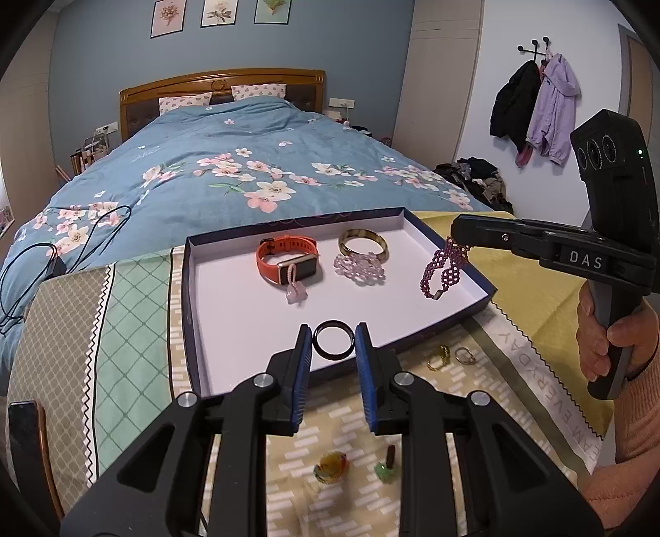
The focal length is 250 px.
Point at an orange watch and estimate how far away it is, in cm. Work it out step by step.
Pixel: (305, 263)
Endpoints: (257, 264), (318, 254)
Size in the image = √((318 − 257)² + (264 − 254)²) = 62 px
Physical size ≈ 6.3 cm
Depth = focal length × physical size / size in the image = 250 × 6.3 / 62 = 25.4 cm
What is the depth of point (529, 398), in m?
0.167
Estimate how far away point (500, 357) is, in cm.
20.7
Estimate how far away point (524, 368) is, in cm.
19.5
